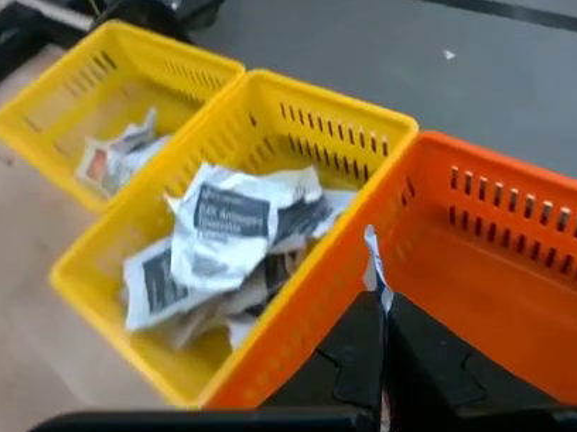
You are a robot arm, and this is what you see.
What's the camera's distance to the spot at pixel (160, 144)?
The depth is 310 millimeters.

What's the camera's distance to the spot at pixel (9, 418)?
The depth is 255 millimeters.

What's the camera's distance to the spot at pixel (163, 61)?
The depth is 327 millimeters.

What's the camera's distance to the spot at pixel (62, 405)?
The depth is 249 millimeters.

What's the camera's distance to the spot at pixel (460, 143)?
The depth is 189 millimeters.

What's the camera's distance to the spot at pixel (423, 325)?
The depth is 82 millimeters.

